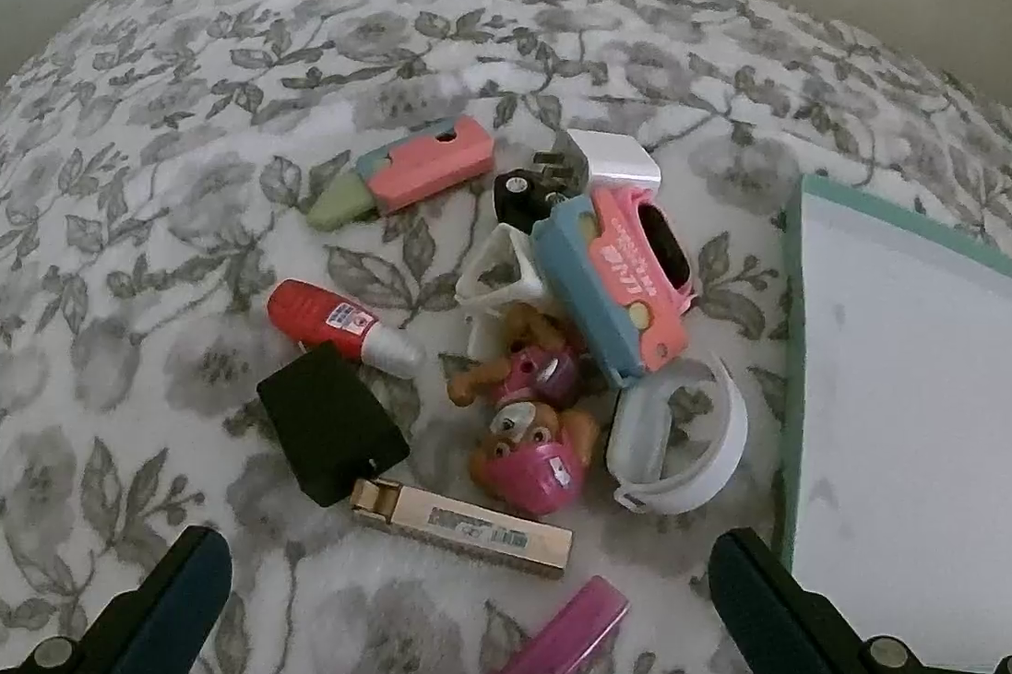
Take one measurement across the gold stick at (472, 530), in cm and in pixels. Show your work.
Real span ≈ 8.1 cm
Edge pixels: (351, 496), (569, 557)
Span in pixels = sqrt((569 - 351)^2 + (557 - 496)^2) = 226 px
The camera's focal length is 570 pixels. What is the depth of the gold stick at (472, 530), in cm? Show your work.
Depth = focal length * real span / span in pixels = 570 * 8.1 / 226 = 20.4 cm
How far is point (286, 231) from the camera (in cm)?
28.6
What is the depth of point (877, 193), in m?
0.27
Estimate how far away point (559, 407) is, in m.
0.21
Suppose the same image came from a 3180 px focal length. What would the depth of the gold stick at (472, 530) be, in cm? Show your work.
Depth = focal length * real span / span in pixels = 3180 * 8.1 / 226 = 114.0 cm
